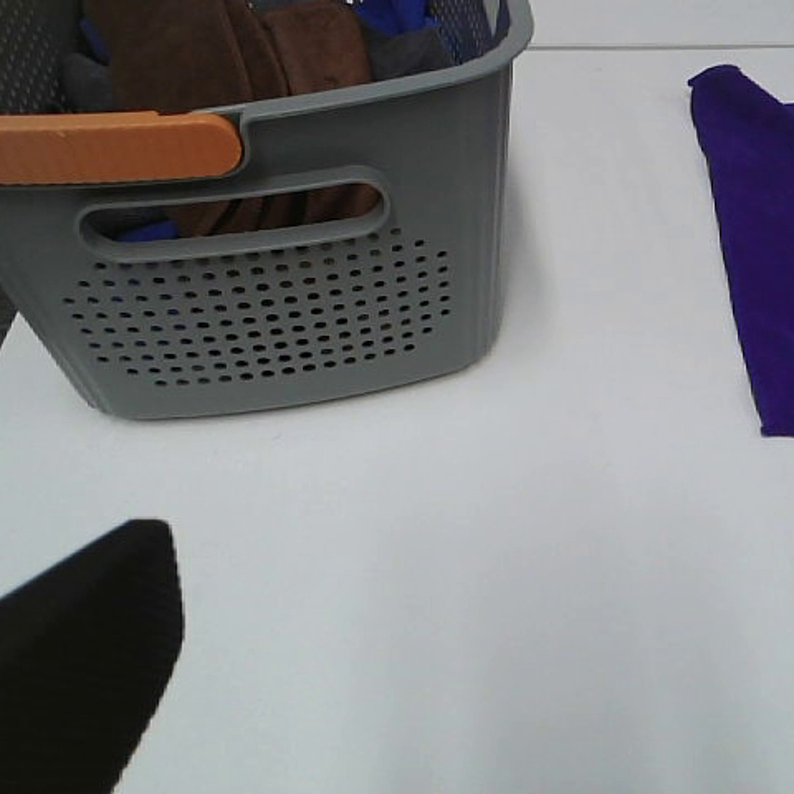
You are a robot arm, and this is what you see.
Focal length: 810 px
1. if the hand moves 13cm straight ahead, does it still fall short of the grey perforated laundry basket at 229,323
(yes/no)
yes
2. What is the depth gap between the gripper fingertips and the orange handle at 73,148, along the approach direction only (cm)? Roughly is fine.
21cm
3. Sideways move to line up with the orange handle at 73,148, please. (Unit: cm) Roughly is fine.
left: 15cm
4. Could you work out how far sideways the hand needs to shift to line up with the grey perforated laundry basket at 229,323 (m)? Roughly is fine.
left: 0.13m
